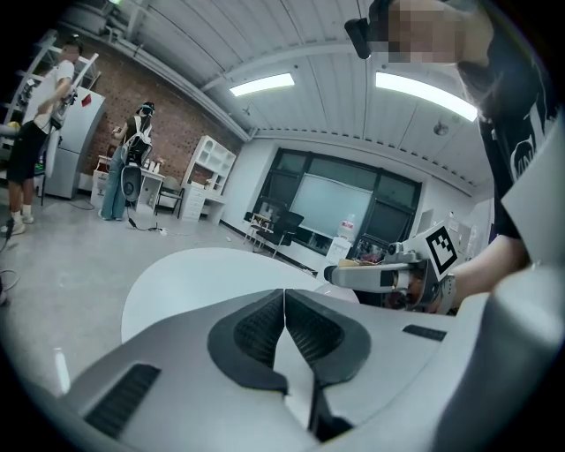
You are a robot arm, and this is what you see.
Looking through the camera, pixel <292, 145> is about 10.2 ft away.
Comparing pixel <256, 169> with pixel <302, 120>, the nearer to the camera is pixel <302, 120>.
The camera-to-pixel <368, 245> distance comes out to 8.0 ft.
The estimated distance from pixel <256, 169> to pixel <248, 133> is 4.0 ft.
